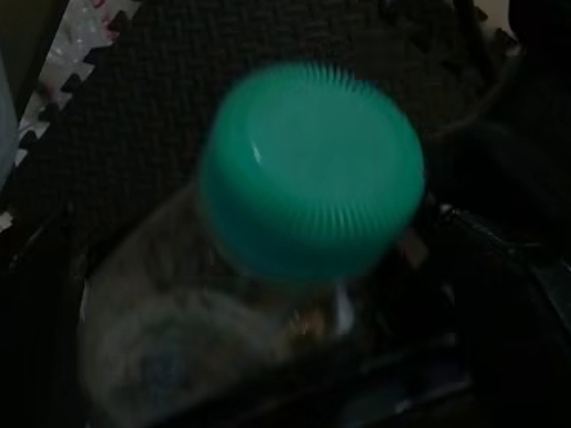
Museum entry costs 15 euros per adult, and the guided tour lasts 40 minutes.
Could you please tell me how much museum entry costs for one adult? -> 15 euros.
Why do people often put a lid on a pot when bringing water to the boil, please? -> A lid keeps heat and steam in, so the water boils sooner.
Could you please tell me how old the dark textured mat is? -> Sorry, I can't tell its age.
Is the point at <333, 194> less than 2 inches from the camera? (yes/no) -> No
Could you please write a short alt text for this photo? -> A dimly lit close-up of a clear plastic bottle with its cap on.
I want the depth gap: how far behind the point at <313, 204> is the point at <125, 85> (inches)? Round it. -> 28 inches
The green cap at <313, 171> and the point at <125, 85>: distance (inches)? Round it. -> 30 inches
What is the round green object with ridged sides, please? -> It is a screw-on cap.
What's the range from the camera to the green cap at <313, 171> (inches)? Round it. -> 3 inches
